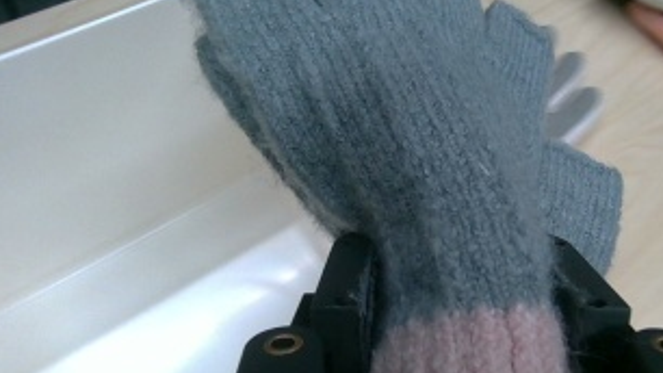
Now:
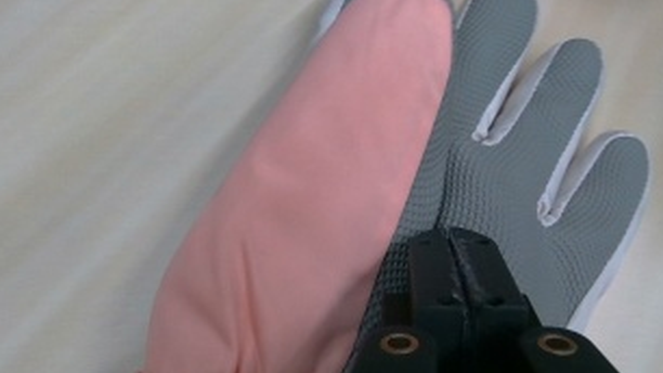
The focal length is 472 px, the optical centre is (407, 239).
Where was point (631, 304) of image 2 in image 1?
out of view
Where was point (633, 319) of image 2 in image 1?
out of view
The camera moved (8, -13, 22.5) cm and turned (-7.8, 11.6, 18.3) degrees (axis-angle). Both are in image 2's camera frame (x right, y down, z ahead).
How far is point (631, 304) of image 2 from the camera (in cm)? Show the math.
In image 1: out of view, so can't triangulate
Estimated depth ≈ 15.8 cm
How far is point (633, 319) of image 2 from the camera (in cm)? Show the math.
In image 1: out of view, so can't triangulate
Estimated depth ≈ 15.6 cm
